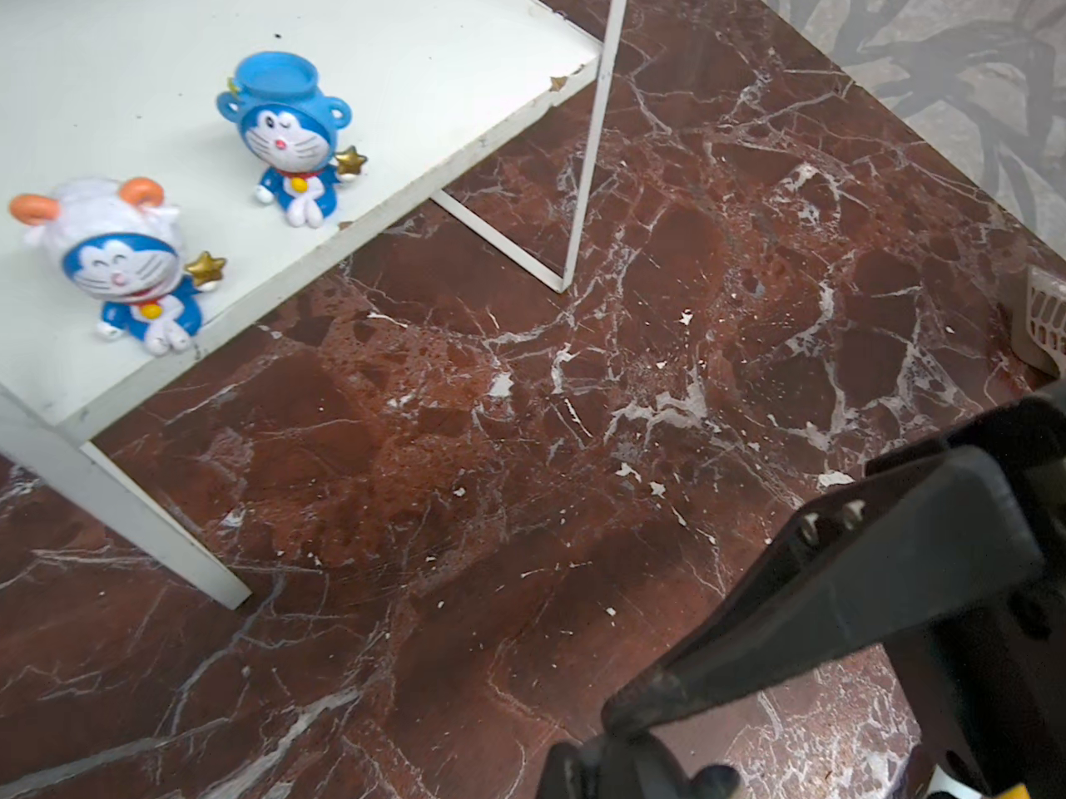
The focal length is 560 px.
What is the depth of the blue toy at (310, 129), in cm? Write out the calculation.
Real span ~ 3.3 cm
Opposite edges: (254, 153), (351, 113)
Span in the image = sqrt((351 - 254)**2 + (153 - 113)**2) = 105 px
Depth = focal length * real span / span in the image = 560 * 3.3 / 105 = 17.6 cm
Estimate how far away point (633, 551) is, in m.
0.35
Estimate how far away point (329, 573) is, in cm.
31.2
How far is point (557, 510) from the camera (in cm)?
35.2
